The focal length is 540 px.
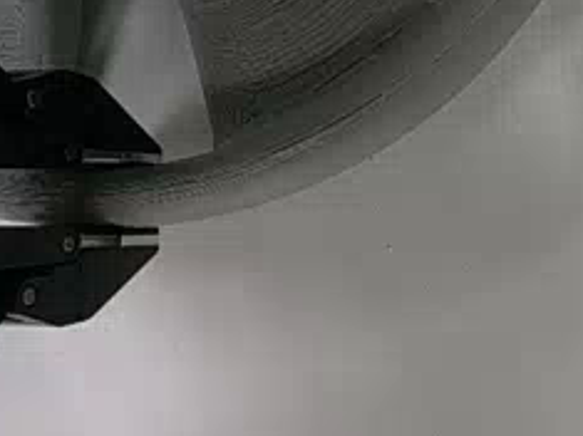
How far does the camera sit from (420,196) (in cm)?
16.9

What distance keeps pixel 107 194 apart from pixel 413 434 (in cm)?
12.0

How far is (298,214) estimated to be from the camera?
0.18m

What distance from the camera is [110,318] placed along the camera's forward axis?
192 millimetres

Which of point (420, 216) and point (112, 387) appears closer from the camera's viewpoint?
point (420, 216)

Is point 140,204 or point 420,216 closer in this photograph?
point 140,204

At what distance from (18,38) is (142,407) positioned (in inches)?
4.88

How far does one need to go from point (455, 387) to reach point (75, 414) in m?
0.13

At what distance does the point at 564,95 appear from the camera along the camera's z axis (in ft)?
0.52

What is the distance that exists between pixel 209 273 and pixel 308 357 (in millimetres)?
43

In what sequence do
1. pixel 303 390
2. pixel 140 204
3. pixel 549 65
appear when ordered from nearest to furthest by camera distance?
pixel 140 204
pixel 549 65
pixel 303 390

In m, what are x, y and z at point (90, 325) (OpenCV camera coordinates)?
(-0.066, 0.036, 0.193)

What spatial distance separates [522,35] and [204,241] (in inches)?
4.85

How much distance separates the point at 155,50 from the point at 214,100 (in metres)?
0.03

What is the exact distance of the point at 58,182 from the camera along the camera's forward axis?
13.1 centimetres

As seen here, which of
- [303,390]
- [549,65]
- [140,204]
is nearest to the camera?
[140,204]

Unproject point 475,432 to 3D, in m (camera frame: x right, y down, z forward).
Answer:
(0.060, 0.070, 0.170)

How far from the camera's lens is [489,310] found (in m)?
0.17

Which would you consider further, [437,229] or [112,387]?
[112,387]

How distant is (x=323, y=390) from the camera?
178mm

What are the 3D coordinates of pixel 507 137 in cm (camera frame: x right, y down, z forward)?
(6.9, -2.6, 16.3)

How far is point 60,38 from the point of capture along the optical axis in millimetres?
179

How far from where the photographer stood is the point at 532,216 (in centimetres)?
16.2
